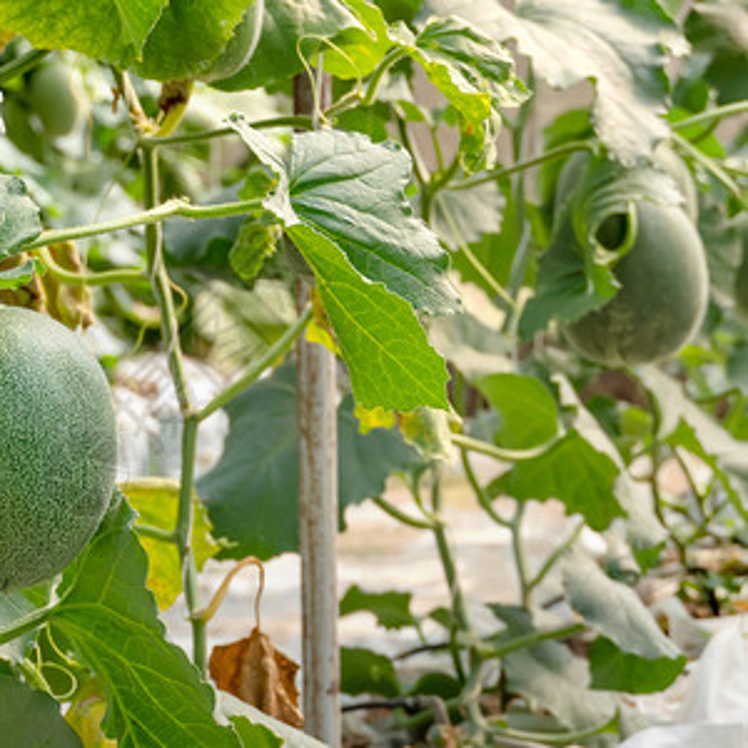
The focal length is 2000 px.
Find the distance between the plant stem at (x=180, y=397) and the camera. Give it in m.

1.329 m.

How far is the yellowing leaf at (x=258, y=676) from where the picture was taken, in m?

1.384 m.

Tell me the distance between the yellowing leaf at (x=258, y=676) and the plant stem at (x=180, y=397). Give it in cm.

20.9 cm.

